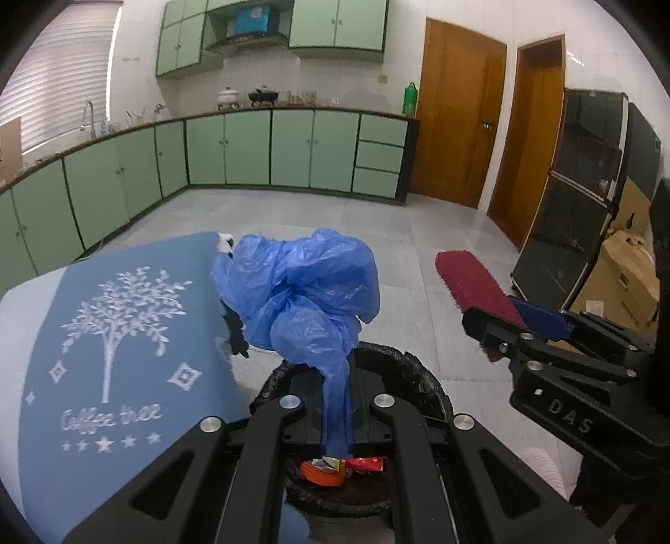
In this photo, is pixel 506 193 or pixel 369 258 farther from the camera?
pixel 506 193

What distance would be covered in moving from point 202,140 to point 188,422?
2479mm

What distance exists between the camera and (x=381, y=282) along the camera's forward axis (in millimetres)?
1163

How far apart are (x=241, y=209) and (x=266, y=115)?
2.718 ft

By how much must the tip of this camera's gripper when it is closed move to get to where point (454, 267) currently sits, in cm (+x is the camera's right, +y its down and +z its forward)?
(7.8, -4.6, 2.4)

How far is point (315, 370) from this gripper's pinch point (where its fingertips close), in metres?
0.04

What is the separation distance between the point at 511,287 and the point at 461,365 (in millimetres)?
769

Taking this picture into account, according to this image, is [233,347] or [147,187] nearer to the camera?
[233,347]

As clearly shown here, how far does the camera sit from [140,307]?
240mm

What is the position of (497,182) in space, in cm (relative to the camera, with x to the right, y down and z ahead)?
(160.7, -102.2, 203.1)

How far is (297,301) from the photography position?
0.350 feet

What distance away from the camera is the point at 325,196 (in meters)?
2.04

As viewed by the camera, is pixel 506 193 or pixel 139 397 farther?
pixel 506 193

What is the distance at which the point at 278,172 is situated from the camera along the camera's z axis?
199.3 centimetres

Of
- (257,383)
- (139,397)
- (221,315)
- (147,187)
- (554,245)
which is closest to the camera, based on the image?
(139,397)

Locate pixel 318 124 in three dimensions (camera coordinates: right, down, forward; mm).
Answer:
(-130, -1243, 1711)

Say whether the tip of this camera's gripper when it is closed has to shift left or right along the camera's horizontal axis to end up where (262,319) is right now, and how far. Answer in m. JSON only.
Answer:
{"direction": "left", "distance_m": 0.031}

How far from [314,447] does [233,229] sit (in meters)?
1.60

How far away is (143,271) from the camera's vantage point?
29.4 cm

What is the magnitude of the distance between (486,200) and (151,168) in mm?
3167

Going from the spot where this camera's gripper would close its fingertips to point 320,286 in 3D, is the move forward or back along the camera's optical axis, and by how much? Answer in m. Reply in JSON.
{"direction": "back", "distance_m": 0.020}

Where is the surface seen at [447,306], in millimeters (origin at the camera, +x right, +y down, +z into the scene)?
(498, 96, 1059)

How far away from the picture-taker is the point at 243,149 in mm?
1890

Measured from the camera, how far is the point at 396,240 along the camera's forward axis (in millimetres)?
1511

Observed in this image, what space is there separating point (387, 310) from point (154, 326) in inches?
35.06

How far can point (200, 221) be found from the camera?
1.56 m

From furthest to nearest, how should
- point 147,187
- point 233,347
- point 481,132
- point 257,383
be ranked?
point 481,132, point 147,187, point 257,383, point 233,347
